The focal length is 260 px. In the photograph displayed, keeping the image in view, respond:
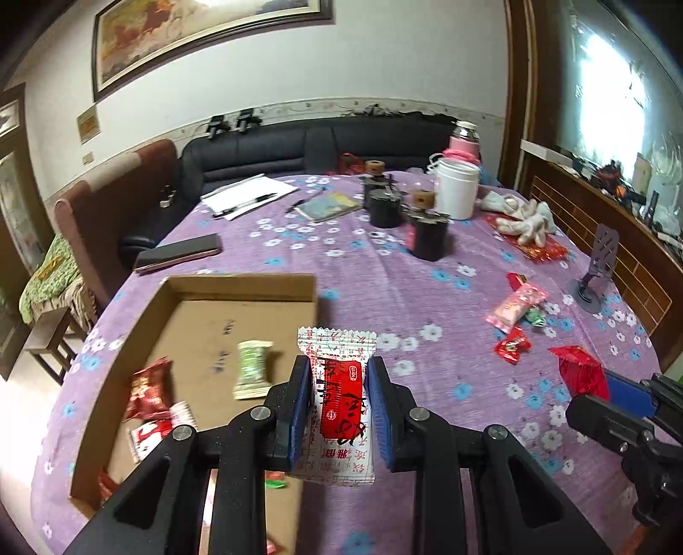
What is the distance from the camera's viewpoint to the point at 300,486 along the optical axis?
13.0 centimetres

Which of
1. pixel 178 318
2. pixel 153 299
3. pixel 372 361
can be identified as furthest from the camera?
pixel 178 318

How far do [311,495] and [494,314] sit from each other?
0.863 ft

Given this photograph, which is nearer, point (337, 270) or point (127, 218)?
point (337, 270)

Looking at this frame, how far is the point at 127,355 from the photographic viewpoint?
0.21 m

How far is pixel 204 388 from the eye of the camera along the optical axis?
21.5cm

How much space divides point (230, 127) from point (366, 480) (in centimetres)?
180.5

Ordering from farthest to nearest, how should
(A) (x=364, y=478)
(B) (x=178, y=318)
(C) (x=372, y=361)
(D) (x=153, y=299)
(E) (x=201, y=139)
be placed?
(E) (x=201, y=139), (B) (x=178, y=318), (D) (x=153, y=299), (C) (x=372, y=361), (A) (x=364, y=478)

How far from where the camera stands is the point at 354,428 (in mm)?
98

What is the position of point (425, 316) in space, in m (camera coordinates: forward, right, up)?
(0.281, 0.098, -0.025)

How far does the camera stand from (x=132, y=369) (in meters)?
0.21

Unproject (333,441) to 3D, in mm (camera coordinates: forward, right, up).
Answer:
(95, -2, -60)

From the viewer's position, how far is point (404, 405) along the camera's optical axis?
0.280ft

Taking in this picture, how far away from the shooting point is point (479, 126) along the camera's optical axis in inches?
52.65

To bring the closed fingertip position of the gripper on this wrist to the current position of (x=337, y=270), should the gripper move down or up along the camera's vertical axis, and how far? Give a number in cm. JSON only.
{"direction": "up", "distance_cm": 6.7}

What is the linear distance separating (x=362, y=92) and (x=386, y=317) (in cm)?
159.7

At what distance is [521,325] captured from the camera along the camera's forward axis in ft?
0.85

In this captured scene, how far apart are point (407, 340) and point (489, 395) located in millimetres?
102

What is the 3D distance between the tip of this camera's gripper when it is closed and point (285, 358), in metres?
0.13

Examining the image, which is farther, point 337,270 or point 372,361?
point 337,270

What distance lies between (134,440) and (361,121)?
5.243ft

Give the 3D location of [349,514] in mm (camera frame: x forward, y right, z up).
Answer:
(138, 8, -157)

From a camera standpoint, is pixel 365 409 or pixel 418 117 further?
pixel 418 117

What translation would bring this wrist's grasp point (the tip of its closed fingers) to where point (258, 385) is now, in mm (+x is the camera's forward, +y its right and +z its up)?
(78, -68, -43)

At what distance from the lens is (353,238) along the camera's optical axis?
1.336ft

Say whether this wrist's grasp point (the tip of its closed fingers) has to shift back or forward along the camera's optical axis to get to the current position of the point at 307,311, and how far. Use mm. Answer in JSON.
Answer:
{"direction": "forward", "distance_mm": 161}

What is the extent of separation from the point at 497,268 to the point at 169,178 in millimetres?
1804
